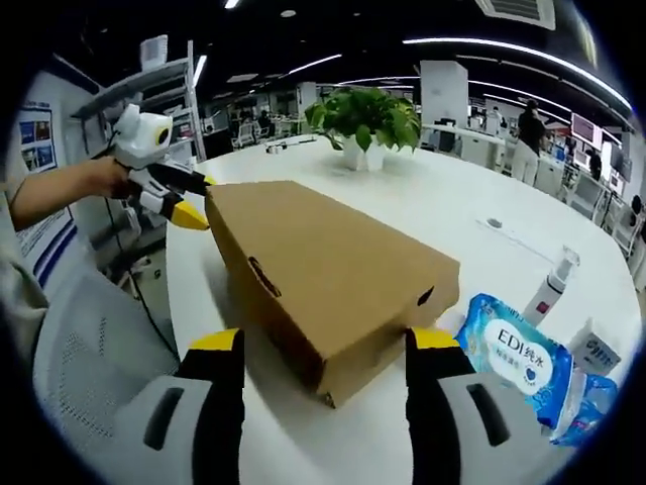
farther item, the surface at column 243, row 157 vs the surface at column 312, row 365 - the surface at column 243, row 157
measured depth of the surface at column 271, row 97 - 551.6 cm
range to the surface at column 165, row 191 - 20.3 cm
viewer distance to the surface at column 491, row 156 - 214.3 cm
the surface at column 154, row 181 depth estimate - 19.9 cm
